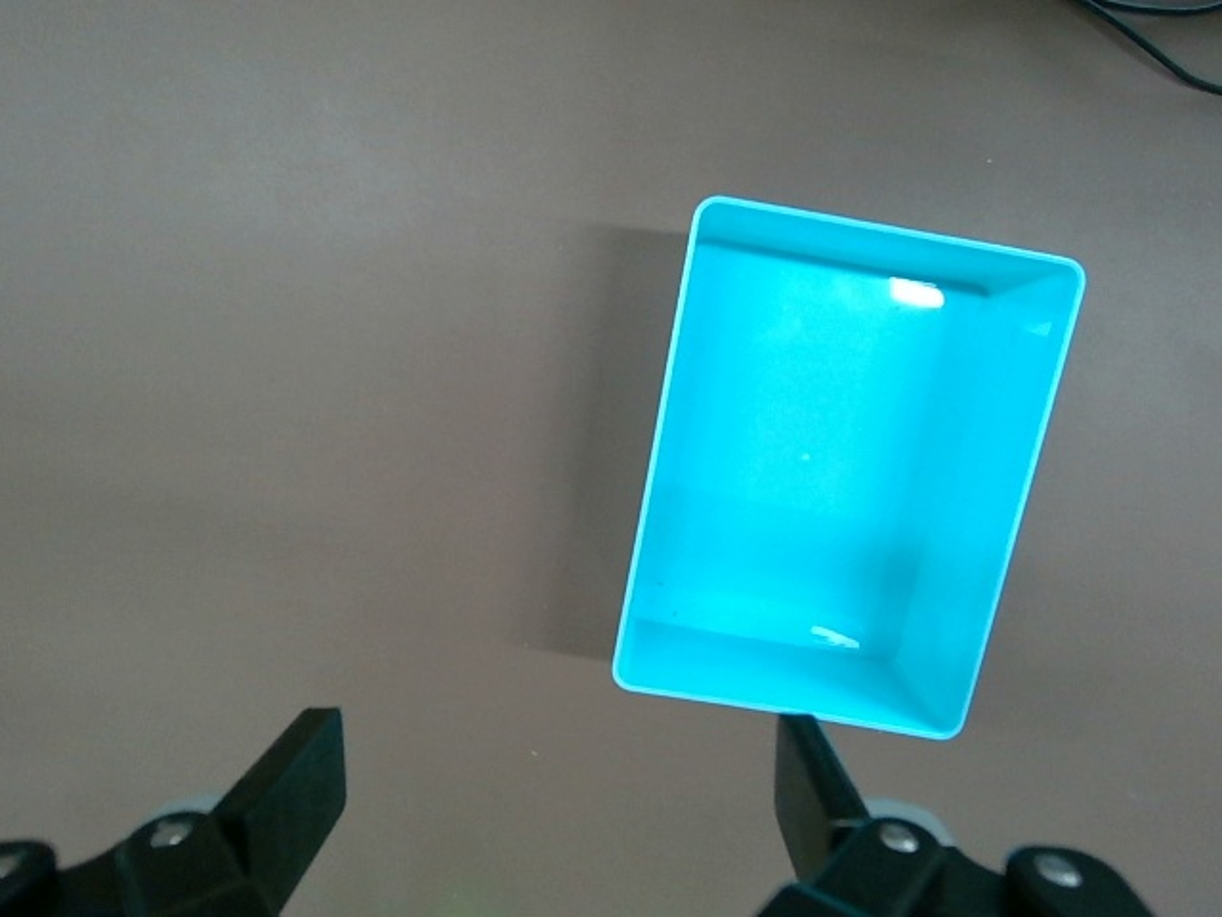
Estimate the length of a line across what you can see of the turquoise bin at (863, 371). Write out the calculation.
Real size: about 25.3 cm
Edges: (655, 438), (1021, 504)
Size in pixels = sqrt((1021 - 655)^2 + (504 - 438)^2) = 372 px
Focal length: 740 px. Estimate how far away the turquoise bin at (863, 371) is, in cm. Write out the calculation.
Depth = focal length * real size / size in pixels = 740 * 25.3 / 372 = 50.3 cm
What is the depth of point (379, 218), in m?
0.540
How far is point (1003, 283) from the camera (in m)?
0.510
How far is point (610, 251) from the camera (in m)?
0.542
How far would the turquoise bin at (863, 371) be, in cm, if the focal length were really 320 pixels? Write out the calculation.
Depth = focal length * real size / size in pixels = 320 * 25.3 / 372 = 21.8 cm
